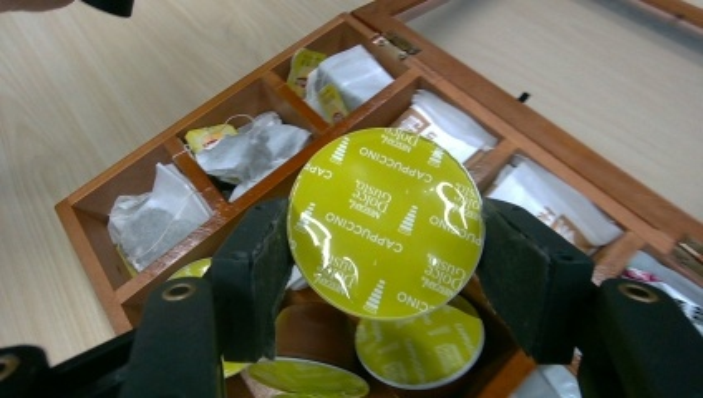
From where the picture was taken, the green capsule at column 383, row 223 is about 0.090 metres away.
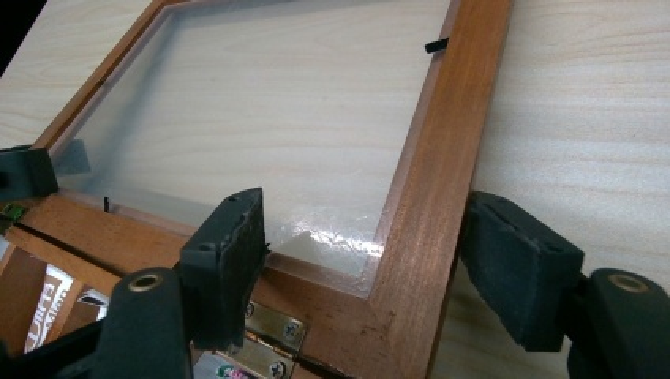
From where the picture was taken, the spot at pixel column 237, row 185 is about 0.183 metres away.
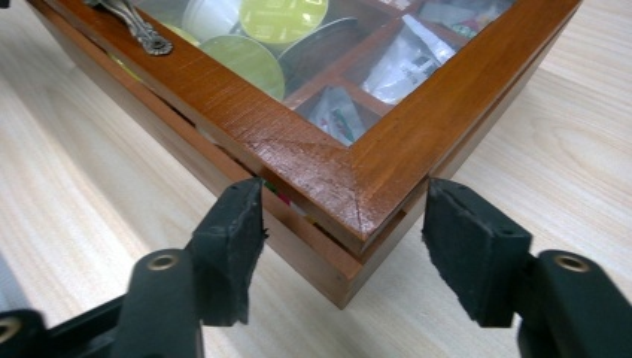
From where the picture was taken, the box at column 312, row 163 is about 0.088 metres away.
